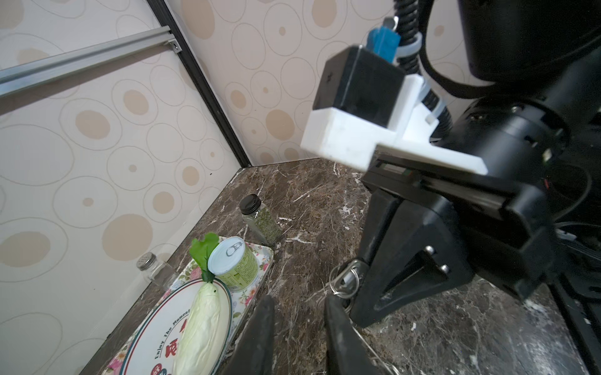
What is the depth value of point x=139, y=305?
A) 46 centimetres
B) 23 centimetres
Answer: A) 46 centimetres
What distance separates point x=313, y=266 from the camera?
A) 62 centimetres
B) 38 centimetres
C) 23 centimetres
Answer: B) 38 centimetres
How much farther from the viewer is point x=119, y=302 than point x=407, y=226?
A) 18 centimetres
B) 37 centimetres
Answer: B) 37 centimetres
Point x=150, y=287 is how far from the camera?
A) 14 centimetres
B) 27 centimetres
C) 8 centimetres
D) 49 centimetres
Answer: D) 49 centimetres
Estimate the camera's range to point x=121, y=283.
A) 23 centimetres
B) 5 centimetres
C) 49 centimetres
D) 11 centimetres
Answer: C) 49 centimetres
Checking: how far is point x=313, y=266 from point x=121, y=283?
A) 46 centimetres
B) 96 centimetres
C) 22 centimetres
Answer: A) 46 centimetres
